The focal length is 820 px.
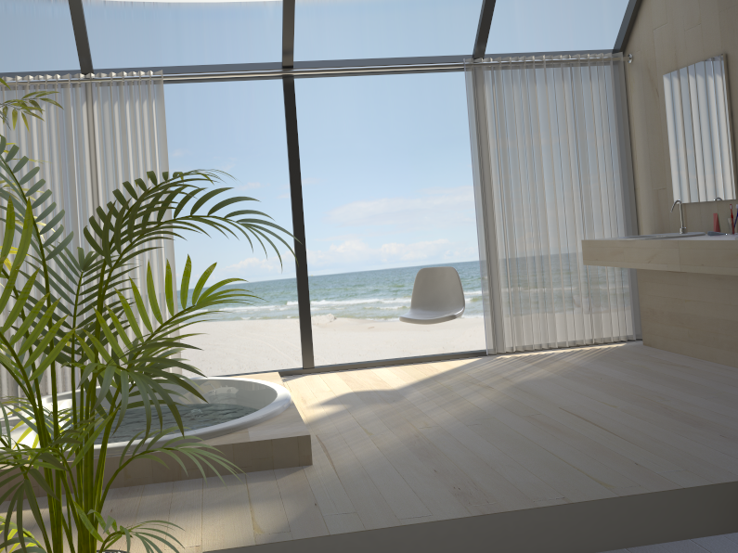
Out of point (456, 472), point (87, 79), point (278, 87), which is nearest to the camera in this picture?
point (456, 472)

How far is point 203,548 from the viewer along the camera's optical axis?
8.69 feet

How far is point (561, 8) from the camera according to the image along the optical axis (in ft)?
51.1

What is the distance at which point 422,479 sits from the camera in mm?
3211

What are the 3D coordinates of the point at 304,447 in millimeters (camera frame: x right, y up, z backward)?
(-272, -707, -3485)

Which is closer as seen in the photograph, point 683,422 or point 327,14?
point 683,422

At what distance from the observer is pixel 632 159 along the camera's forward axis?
6053mm

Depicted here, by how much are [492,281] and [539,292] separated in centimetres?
35

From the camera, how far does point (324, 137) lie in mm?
15872

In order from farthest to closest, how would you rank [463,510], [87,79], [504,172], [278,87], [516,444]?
[278,87]
[504,172]
[87,79]
[516,444]
[463,510]

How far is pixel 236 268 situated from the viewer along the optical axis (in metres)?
15.7

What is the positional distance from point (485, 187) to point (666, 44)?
1.53 meters

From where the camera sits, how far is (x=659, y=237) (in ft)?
16.4

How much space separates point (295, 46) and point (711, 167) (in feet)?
38.7

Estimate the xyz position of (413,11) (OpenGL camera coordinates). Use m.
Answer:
(0.88, 5.20, -15.78)

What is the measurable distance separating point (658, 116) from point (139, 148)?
11.6ft

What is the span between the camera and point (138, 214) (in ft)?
6.30

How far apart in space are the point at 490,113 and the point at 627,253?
1.37m

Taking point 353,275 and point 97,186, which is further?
point 353,275

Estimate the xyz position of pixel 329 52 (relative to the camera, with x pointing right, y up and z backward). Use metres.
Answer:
(-0.78, 4.39, -15.79)

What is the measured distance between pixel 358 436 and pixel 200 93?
12639 mm

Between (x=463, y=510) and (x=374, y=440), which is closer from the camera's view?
(x=463, y=510)

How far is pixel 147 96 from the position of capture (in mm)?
5321
